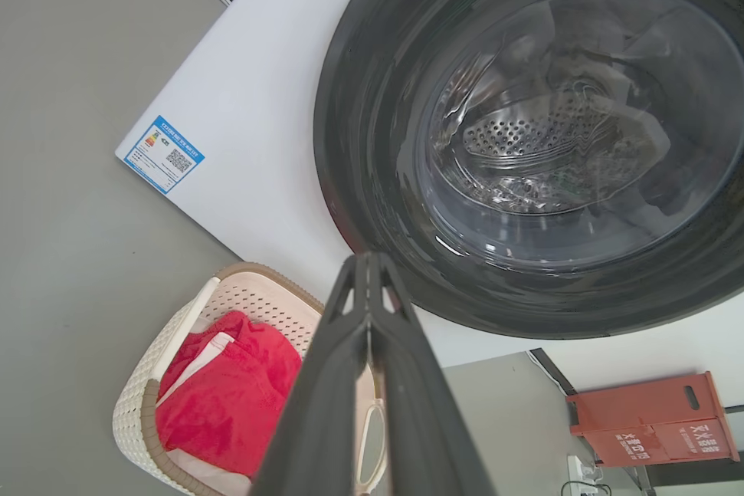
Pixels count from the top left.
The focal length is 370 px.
the red box near (653, 419) length estimate - 39.9 centimetres
the basket near (228, 303) ↔ the red box near (653, 419) distance - 127.1 centimetres
distance from camera to the basket near (228, 303) - 47.0 centimetres
